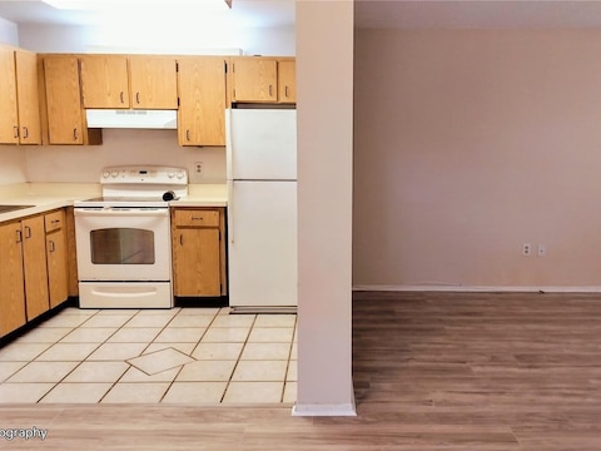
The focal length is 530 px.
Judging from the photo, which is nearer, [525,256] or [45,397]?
[45,397]

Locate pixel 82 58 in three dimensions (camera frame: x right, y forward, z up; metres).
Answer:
(-1.78, 4.48, 1.37)

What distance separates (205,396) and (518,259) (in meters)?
3.20

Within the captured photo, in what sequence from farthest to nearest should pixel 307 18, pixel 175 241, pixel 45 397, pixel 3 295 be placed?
pixel 175 241 → pixel 3 295 → pixel 45 397 → pixel 307 18

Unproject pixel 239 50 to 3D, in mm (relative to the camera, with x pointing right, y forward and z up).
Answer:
(-512, 4558, 1485)

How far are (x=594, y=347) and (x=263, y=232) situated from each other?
2.45m

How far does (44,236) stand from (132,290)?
769 mm

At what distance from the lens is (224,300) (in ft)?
14.8

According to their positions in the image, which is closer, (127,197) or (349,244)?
(349,244)

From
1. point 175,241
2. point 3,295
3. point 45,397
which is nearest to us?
point 45,397

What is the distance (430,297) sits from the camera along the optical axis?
15.0ft

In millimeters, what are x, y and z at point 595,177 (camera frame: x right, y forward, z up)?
(2633, 4586, 431)

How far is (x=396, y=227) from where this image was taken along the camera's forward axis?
15.7 feet

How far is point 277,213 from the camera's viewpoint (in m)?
4.16

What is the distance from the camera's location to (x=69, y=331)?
391 centimetres

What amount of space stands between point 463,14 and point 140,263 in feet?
10.6

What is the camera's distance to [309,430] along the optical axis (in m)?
2.38

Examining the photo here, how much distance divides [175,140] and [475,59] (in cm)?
274

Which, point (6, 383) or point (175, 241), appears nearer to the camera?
point (6, 383)

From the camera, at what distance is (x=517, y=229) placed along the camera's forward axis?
4.70 m

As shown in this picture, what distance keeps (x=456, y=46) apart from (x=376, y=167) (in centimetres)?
125

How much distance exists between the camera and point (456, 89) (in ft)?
15.1

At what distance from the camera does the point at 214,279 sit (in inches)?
174
